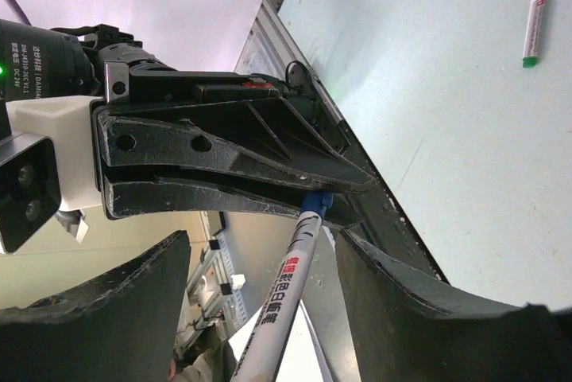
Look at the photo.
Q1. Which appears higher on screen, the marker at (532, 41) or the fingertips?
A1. the marker at (532, 41)

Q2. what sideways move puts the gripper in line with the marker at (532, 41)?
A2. right by 23.3 cm

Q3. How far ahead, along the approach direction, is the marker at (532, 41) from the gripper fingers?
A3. 20.6 cm

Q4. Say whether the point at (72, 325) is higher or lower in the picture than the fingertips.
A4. lower

